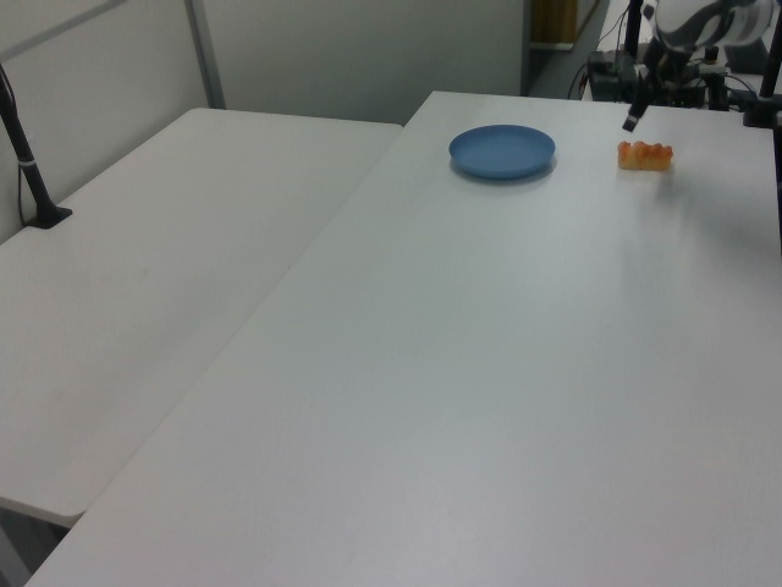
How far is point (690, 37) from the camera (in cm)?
112.3
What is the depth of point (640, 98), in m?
1.324
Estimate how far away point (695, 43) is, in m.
1.141
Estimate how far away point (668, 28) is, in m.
1.136
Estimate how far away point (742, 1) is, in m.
1.034
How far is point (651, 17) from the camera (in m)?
1.304
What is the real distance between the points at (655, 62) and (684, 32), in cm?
18.8
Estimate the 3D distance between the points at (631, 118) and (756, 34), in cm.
26.1
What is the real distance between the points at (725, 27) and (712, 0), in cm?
7.3
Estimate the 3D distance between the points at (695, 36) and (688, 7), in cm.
4.5
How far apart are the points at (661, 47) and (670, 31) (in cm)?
17.0
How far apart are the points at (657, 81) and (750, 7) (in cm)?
21.7
